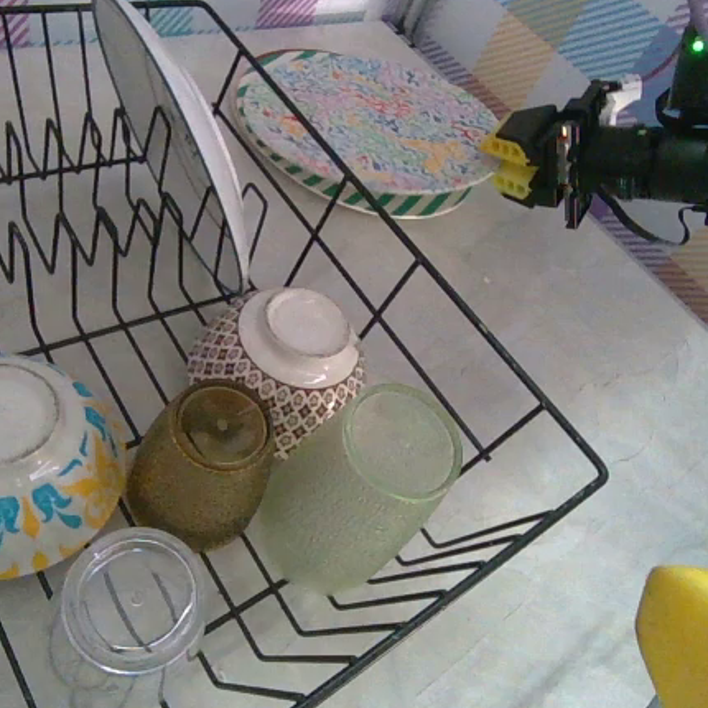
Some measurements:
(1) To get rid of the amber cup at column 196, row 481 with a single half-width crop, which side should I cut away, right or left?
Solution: left
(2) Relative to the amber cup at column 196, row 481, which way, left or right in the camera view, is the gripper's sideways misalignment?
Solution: right
